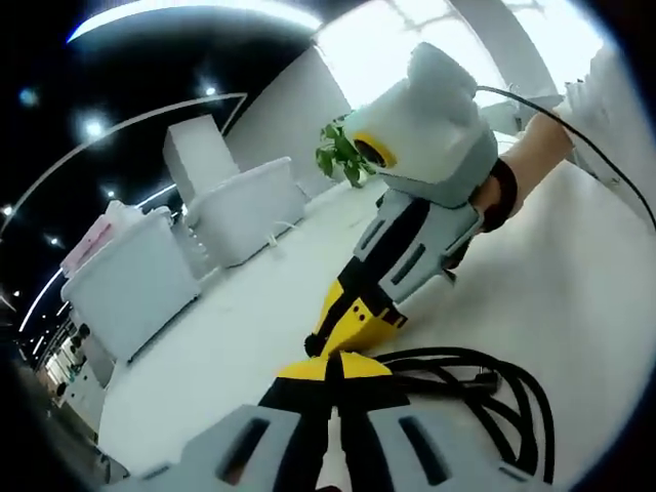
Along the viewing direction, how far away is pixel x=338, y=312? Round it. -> Depth: 16 cm.
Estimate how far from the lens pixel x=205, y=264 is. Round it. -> About 86 cm from the camera.
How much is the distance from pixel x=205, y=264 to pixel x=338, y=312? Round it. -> 92 cm or so.
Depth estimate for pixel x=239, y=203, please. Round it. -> That's 59 cm.
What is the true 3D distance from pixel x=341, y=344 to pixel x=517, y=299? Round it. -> roughly 13 cm
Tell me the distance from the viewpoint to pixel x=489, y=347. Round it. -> Around 9 cm.
